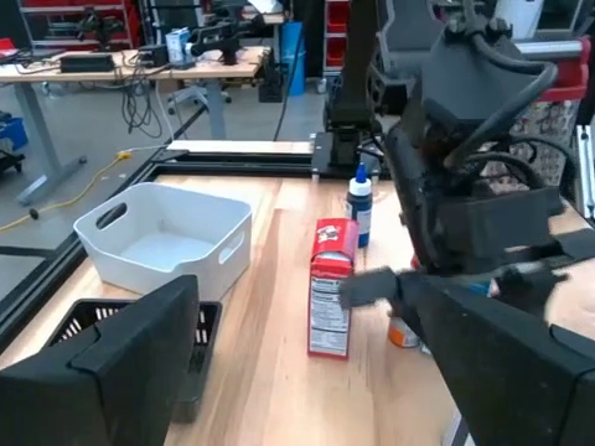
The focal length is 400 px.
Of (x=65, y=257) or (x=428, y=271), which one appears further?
(x=65, y=257)

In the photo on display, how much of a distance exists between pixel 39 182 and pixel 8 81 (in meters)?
0.822

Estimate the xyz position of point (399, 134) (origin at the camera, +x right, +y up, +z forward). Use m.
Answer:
(0.076, 0.067, 0.306)

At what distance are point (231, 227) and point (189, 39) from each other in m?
1.807

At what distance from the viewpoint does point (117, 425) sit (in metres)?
0.062

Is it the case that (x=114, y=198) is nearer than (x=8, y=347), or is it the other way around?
(x=8, y=347)

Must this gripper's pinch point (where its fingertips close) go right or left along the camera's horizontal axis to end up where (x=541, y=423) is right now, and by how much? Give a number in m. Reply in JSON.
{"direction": "right", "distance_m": 0.036}

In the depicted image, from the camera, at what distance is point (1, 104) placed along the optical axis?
298.4 centimetres

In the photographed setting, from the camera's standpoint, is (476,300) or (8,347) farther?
(8,347)

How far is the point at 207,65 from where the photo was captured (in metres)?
2.014

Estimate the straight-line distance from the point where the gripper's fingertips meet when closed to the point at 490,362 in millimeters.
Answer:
46

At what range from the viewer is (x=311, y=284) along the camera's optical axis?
35.6 centimetres

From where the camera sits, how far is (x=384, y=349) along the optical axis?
41.5 centimetres

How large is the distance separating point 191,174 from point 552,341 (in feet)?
2.488

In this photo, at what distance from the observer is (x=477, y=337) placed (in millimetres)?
83

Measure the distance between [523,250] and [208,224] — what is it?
1.284ft

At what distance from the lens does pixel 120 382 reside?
0.063 meters

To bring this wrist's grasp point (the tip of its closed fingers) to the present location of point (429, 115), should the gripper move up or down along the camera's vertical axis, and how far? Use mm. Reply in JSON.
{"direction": "up", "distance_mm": 85}

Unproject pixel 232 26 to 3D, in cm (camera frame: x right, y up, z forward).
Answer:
(-33.0, 99.1, 200.5)

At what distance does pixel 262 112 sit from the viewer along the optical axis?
381.0cm

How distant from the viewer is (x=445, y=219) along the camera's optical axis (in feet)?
0.877

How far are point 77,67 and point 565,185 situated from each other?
2169 millimetres

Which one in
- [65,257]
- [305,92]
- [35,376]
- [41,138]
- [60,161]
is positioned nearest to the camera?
[35,376]

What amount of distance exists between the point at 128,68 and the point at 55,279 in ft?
5.877

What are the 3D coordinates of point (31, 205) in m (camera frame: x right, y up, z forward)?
(-1.699, 0.116, 2.451)

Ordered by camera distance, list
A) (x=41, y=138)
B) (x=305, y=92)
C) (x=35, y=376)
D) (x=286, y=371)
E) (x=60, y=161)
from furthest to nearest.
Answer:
1. (x=305, y=92)
2. (x=60, y=161)
3. (x=41, y=138)
4. (x=286, y=371)
5. (x=35, y=376)

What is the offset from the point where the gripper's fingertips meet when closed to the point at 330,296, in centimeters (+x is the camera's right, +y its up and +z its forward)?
(2.5, -4.5, 24.8)
